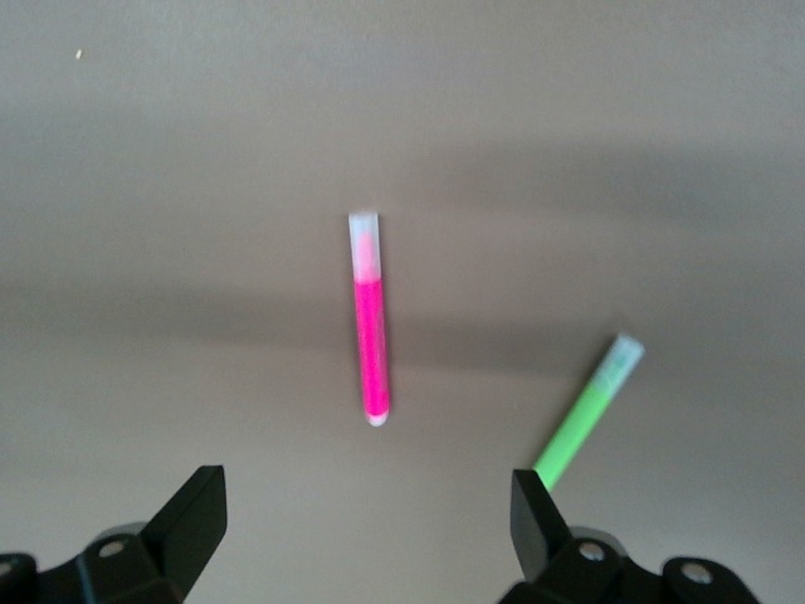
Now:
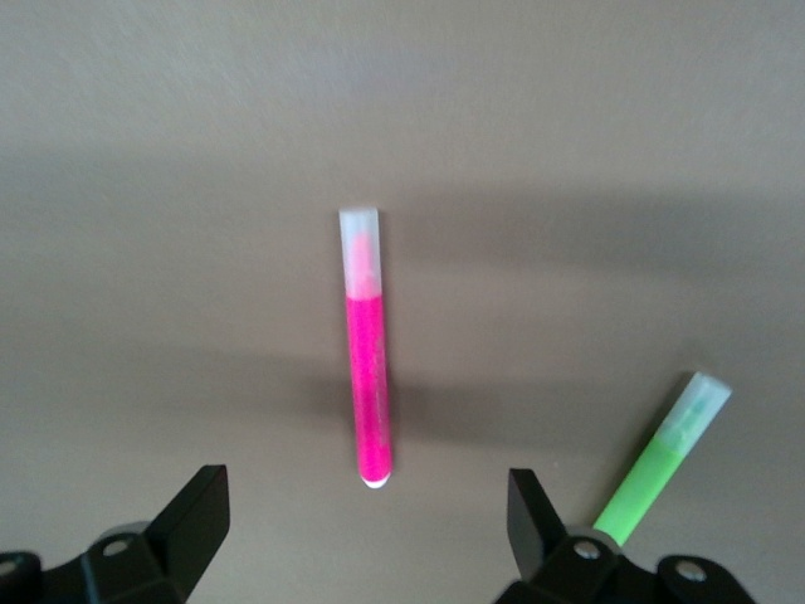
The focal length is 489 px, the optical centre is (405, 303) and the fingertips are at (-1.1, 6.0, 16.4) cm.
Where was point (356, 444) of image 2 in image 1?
[361, 393]
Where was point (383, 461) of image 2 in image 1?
[382, 405]
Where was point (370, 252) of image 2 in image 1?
[372, 247]
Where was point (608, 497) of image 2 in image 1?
[552, 432]
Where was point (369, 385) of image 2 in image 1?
[372, 350]
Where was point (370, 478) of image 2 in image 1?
[372, 420]
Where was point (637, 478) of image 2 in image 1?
[575, 416]
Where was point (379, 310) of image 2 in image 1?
[379, 288]
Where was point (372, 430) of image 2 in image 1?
[375, 383]
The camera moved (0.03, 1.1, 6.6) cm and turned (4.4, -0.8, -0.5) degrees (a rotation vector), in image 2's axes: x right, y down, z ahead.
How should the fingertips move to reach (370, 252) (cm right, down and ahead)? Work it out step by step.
In image 1: (372, 247)
Lens distortion: small
Corrected for the turn = (372, 247) rotated by (-4.4, 0.8, 0.5) degrees = (379, 285)
Disparity in y = 285 - 252 = 33 px
Pixels from centre = 285 - 303 = -18 px
Depth = (focal length * move down - pixels from centre * move ahead) / disparity = (489 * 1.1 - (-18) * 6.6) / 33 = (537.9 - (-118.8)) / 33 = 656.7 / 33 = 19.9 cm
Right of the camera = (x - centre x) * depth / focal length = (370 - 405) * 19.9 / 489 = -1.4 cm
Down from the camera = (y - centre y) * depth / focal length = (252 - 303) * 19.9 / 489 = -2.1 cm
From the fingertips = (right, down, depth) - fingertips = (-1.4, -2.1, 19.9) - (-1.1, 6.0, 16.4) = (-0.3, -8.1, 3.5) cm
If I closed now, would that point be between the fingertips? no
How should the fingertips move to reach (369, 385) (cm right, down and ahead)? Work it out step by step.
In image 1: (372, 350)
Lens distortion: small
Corrected for the turn = (372, 350) rotated by (-4.4, 0.8, 0.5) degrees = (378, 388)
Disparity in x = 378 - 369 = 9 px, too small to triangulate
Depth ~ 21.6 cm
Right of the camera = (x - centre x) * depth / focal length = (369 - 405) * 21.6 / 489 = -1.6 cm
Down from the camera = (y - centre y) * depth / focal length = (385 - 303) * 21.6 / 489 = 3.6 cm
From the fingertips = (right, down, depth) - fingertips = (-1.6, 3.6, 21.6) - (-1.1, 6.0, 16.4) = (-0.5, -2.4, 5.2) cm
If I closed now, would that point be between the fingertips? no
